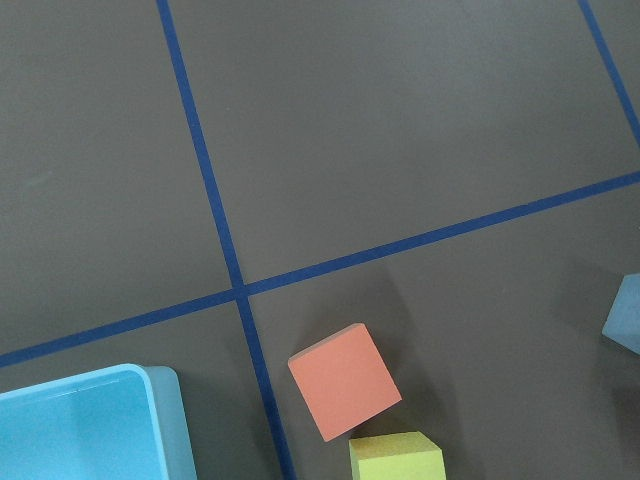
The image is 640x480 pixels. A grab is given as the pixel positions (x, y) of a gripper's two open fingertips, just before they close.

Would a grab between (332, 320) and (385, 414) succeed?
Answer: Yes

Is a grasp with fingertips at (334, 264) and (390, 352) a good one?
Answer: No

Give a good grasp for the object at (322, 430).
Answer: [[292, 402], [388, 351]]

